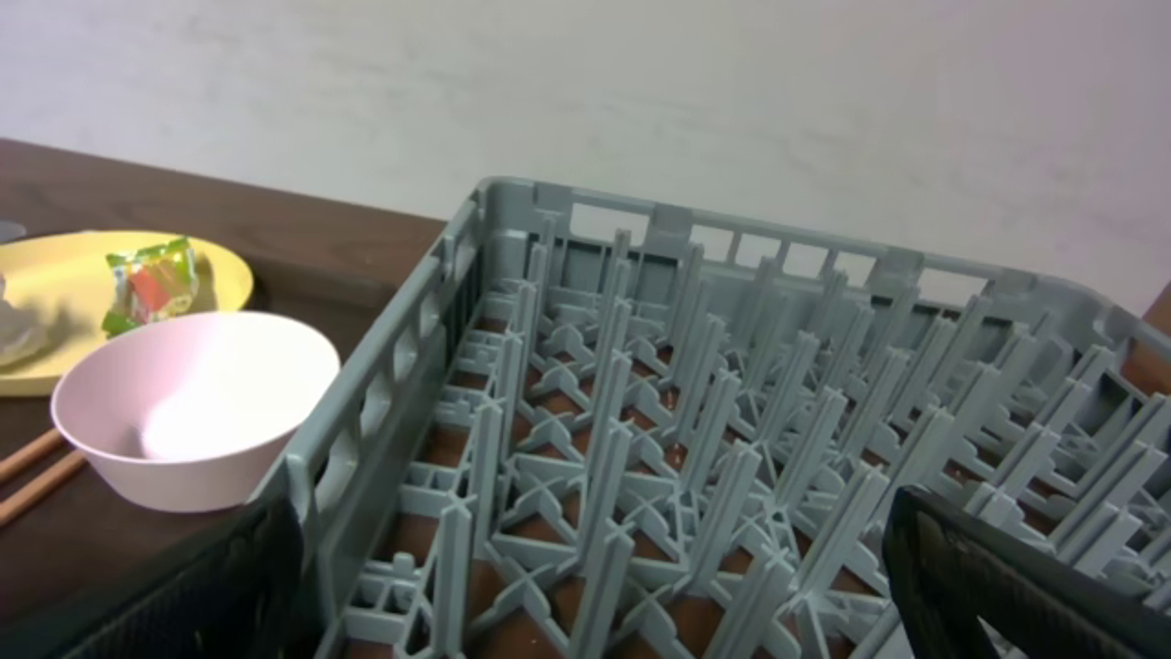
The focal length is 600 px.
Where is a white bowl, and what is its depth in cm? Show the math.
Pixel: (193, 412)
Edges: (115, 492), (246, 311)
Size in pixels = sqrt((246 - 115)^2 + (492 - 311)^2) = 223 px
Physical size ≈ 11.2 cm
Depth = focal length * physical size / size in pixels = 600 * 11.2 / 223 = 30.1 cm
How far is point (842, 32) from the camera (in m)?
0.503
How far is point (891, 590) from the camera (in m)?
0.093
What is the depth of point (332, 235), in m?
0.548
